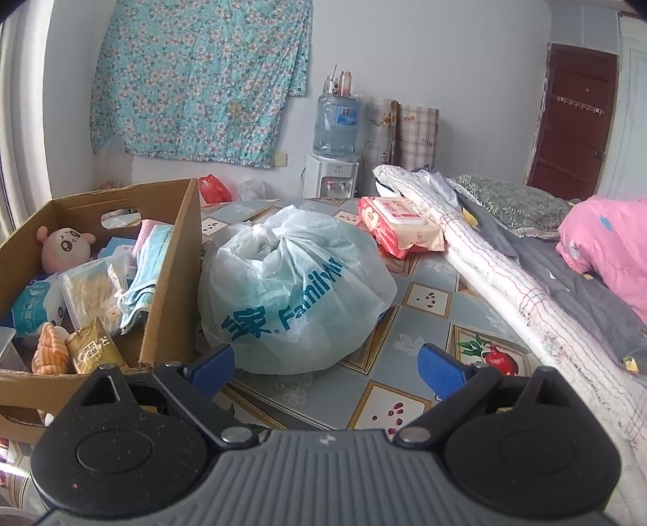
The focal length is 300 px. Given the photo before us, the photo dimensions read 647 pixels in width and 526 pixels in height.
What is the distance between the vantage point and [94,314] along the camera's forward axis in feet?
0.893

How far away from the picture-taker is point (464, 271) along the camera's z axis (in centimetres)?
48.4

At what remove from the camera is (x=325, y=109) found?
1.531m

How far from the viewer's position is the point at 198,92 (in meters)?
1.409

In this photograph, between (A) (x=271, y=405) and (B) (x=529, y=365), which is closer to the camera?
(A) (x=271, y=405)

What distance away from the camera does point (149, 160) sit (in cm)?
153.3

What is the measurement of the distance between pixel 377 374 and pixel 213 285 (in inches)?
7.35

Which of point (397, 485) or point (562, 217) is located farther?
point (562, 217)

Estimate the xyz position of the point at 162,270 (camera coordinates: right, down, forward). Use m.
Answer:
(-0.130, -0.005, 0.213)

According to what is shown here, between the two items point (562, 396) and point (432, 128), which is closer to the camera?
point (562, 396)

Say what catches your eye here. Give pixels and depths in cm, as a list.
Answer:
- patterned counter (409, 340): 34.7 cm
- tied bag (295, 291): 26.9 cm

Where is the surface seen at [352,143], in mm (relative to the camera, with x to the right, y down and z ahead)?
(143, -783, 1660)

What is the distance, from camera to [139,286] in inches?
10.74

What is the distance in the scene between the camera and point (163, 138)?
4.863 ft

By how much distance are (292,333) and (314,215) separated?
0.487 feet

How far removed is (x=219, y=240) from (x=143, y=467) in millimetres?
317

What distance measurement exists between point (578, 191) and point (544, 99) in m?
0.911

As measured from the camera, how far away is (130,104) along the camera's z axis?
50.79 inches
